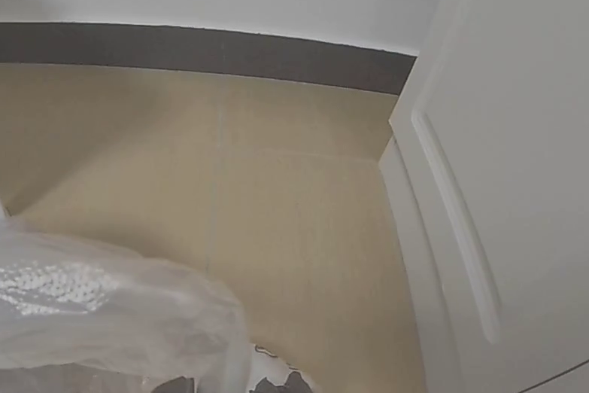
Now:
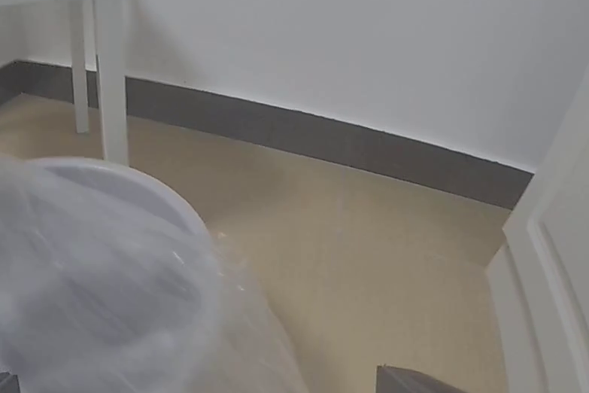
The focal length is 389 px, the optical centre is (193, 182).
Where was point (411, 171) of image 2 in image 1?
[293, 70]
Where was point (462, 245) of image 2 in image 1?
[352, 140]
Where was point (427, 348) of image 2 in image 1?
[319, 254]
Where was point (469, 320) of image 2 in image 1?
[362, 218]
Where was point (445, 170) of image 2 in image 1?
[329, 64]
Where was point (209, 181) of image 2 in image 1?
[81, 118]
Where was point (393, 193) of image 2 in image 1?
[276, 95]
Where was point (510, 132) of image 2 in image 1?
[393, 18]
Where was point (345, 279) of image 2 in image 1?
[228, 197]
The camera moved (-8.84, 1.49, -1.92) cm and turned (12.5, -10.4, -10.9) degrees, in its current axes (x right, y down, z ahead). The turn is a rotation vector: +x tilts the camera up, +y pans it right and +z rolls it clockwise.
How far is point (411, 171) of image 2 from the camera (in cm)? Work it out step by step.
Match in image 1: (293, 70)
Lens distortion: too large to triangulate
Depth ≈ 70.5 cm
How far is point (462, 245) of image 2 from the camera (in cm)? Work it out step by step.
Match in image 1: (352, 140)
Lens distortion: too large to triangulate
Depth ≈ 58.6 cm
